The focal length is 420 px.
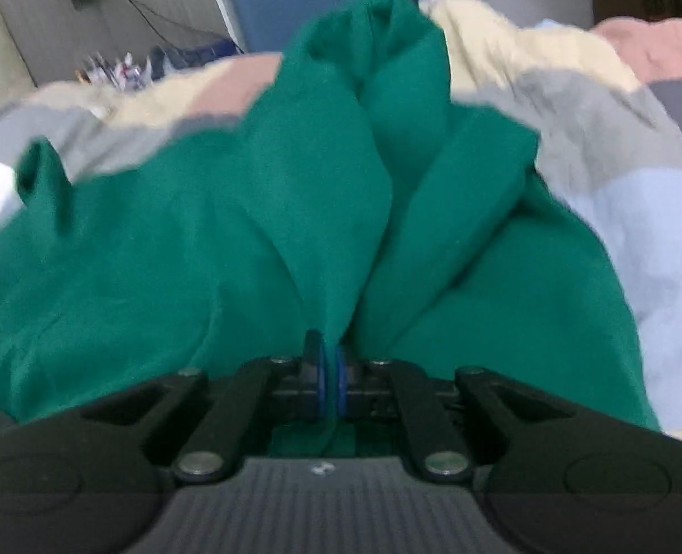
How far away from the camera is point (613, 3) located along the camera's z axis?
130.7 cm

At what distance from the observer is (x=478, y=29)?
0.398 meters

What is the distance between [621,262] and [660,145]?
0.345 ft

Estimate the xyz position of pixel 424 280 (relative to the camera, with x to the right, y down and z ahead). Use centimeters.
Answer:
(3.5, 0.2, 17.5)

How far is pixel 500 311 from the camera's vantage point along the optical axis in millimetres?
170

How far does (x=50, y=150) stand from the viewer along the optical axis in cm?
30.4

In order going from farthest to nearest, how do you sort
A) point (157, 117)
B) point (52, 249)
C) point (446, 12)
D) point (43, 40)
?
point (43, 40) > point (157, 117) > point (446, 12) > point (52, 249)

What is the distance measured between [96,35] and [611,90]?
1.491m

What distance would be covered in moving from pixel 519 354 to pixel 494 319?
0.021 m

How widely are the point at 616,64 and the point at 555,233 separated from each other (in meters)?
0.301

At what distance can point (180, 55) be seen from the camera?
1108mm

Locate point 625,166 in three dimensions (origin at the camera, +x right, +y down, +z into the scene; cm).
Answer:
(19.2, -7.0, 22.9)

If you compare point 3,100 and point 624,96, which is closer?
point 624,96

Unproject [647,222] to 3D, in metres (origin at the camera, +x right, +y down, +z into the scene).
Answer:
(0.185, -0.029, 0.203)

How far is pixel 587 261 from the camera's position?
0.178 meters

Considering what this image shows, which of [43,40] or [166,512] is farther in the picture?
[43,40]

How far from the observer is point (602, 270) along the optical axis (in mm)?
172

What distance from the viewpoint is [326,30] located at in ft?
0.998

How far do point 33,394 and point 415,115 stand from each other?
0.252 m

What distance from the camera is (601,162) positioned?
24.6cm

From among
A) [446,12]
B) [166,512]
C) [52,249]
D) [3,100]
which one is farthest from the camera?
[3,100]

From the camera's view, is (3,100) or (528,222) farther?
(3,100)

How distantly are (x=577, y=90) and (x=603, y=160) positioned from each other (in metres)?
0.094
